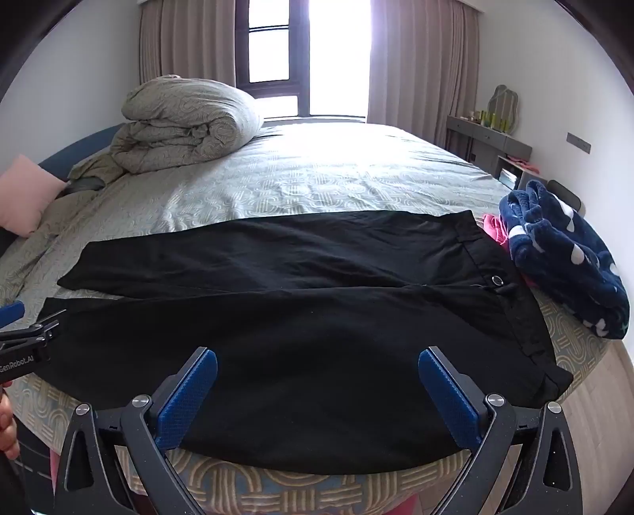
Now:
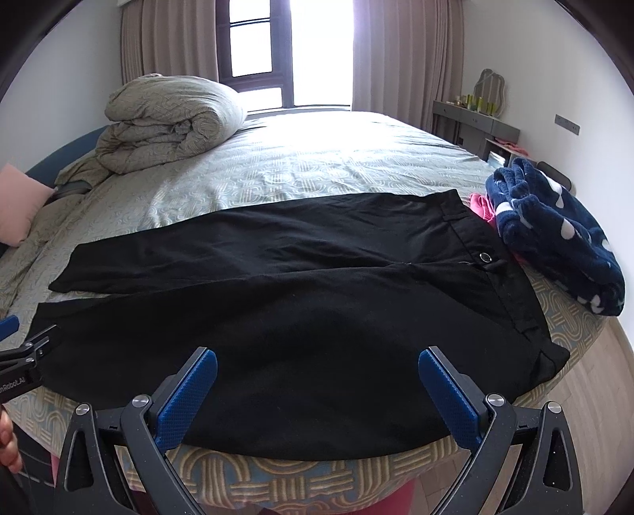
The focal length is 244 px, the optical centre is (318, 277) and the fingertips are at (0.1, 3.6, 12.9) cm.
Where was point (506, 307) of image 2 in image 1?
[514, 330]
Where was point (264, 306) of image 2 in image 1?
[280, 321]
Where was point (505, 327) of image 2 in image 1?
[511, 349]
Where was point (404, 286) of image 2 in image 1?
[418, 307]
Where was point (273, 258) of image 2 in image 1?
[289, 272]
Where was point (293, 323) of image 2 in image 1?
[308, 340]
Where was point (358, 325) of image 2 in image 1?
[372, 344]
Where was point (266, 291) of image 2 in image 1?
[282, 306]
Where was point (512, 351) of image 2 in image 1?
[518, 374]
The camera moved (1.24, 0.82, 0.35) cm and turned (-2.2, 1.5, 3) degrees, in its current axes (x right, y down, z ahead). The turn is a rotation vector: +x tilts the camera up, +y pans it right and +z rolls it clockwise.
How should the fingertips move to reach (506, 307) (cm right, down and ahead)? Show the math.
Match in image 1: (514, 330)
Lens distortion: too large to triangulate
Estimated depth ≈ 22.8 cm
Right of the camera ≈ 22.5 cm
Down from the camera ≈ 3.5 cm
From the fingertips = (right, down, depth) − fingertips = (22.5, 3.5, 22.8) − (0.1, 3.6, 12.9) = (22.4, -0.1, 9.9) cm
Is that point where the fingertips would close? no
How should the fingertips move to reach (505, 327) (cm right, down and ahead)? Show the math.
Match in image 1: (511, 349)
Lens distortion: too large to triangulate
Estimated depth ≈ 21.1 cm
Right of the camera ≈ 20.9 cm
Down from the camera ≈ 5.5 cm
From the fingertips = (right, down, depth) − fingertips = (20.9, 5.5, 21.1) − (0.1, 3.6, 12.9) = (20.8, 1.9, 8.2) cm
Is that point where the fingertips would close? no
